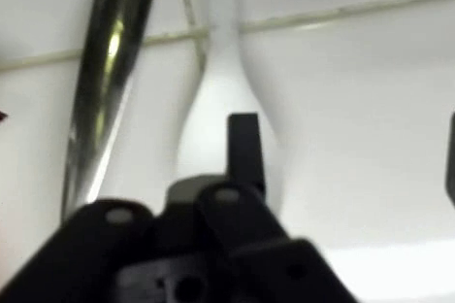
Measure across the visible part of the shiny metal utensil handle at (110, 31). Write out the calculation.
True size ≈ 1.6 cm
Edge pixels: (88, 27), (141, 38)
Size in the image = √((141 - 88)² + (38 - 27)²) = 54 px
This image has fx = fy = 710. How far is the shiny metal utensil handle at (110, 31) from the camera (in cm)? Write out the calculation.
Depth = focal length · true size / size in the image = 710 · 1.6 / 54 = 21.0 cm
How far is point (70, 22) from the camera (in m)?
0.210
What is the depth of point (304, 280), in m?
0.095
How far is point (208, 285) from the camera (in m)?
0.119
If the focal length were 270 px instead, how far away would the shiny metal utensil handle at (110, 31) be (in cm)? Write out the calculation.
Depth = focal length · true size / size in the image = 270 · 1.6 / 54 = 8.0 cm
